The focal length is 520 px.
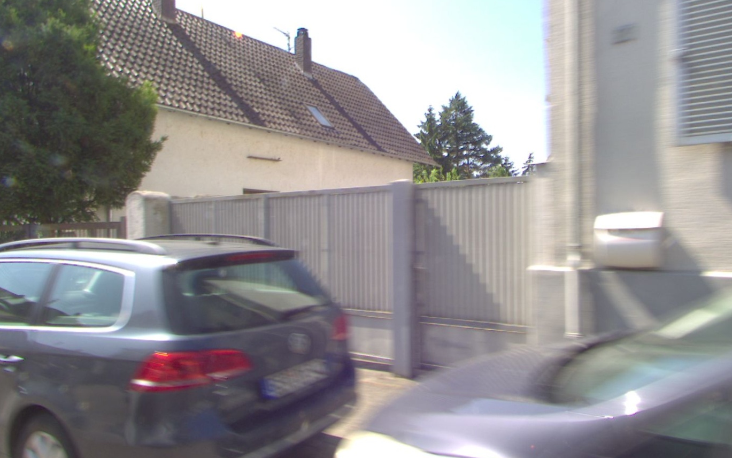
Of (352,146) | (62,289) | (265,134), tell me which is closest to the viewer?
(62,289)

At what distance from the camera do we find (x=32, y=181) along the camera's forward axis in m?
9.15

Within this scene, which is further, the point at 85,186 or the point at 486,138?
the point at 486,138

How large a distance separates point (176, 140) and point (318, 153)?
5.48 m

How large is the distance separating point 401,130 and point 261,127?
1042 cm

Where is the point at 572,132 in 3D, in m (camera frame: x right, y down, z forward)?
(1.63, -0.72, 4.08)

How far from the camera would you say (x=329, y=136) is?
18.0 meters

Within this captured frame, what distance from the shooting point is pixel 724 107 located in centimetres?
346

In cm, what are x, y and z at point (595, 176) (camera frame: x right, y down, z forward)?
(179, -39, 404)

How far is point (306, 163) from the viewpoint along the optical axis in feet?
57.5

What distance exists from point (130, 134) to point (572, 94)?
8482mm

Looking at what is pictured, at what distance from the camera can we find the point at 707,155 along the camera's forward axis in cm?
358

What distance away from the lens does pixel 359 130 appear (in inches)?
803

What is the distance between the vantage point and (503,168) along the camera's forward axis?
230 feet

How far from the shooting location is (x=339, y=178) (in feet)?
62.0

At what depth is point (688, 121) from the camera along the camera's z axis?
3.56m

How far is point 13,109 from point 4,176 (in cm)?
118

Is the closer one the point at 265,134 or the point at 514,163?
the point at 265,134

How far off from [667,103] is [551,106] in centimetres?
84

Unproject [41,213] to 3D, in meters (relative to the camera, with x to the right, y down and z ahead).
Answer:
(-5.95, -0.28, 9.88)

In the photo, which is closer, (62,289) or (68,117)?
(62,289)

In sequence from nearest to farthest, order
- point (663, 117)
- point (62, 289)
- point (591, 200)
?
point (62, 289), point (663, 117), point (591, 200)

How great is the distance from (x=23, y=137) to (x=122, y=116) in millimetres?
1618
